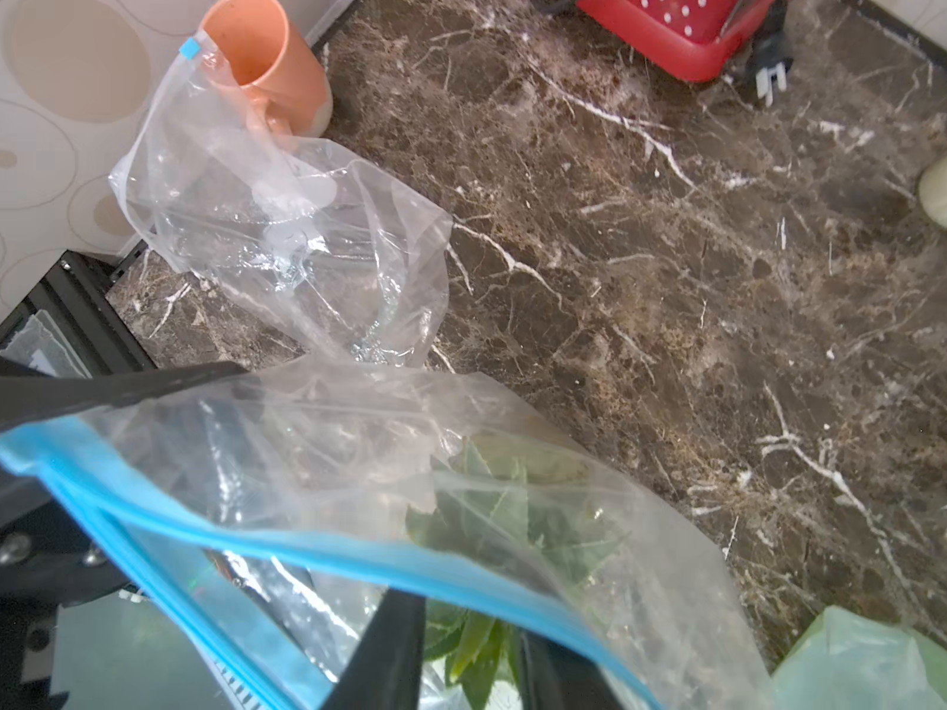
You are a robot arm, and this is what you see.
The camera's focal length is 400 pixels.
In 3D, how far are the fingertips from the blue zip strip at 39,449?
roughly 10.0 cm
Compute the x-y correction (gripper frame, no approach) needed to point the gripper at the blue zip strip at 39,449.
left 9.4 cm, then up 3.2 cm
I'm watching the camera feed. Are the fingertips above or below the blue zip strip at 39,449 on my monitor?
below
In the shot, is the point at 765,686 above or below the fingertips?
below
